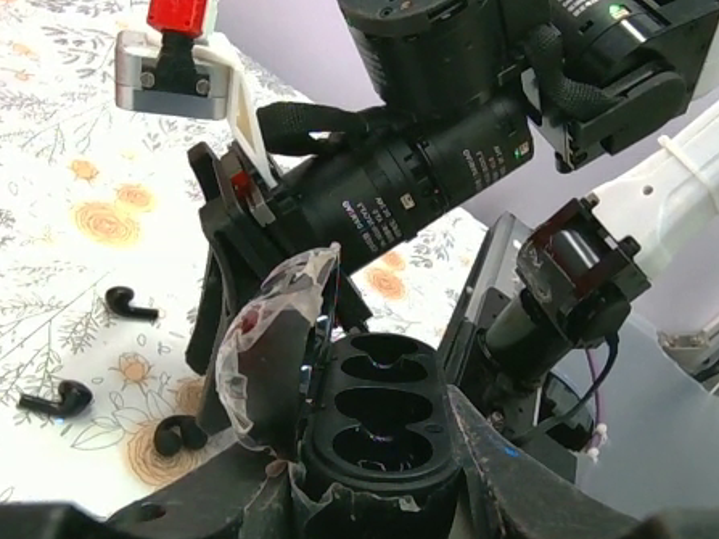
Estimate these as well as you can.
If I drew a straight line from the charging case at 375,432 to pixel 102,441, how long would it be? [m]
That's roughly 0.244 m.
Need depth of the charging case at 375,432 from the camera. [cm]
About 10.2 cm from the camera.
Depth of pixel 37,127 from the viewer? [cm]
About 45.5 cm.
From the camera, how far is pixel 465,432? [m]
Estimated at 0.107 m.
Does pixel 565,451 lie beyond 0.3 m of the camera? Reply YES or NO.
YES
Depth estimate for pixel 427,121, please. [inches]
Maybe 10.3 in.
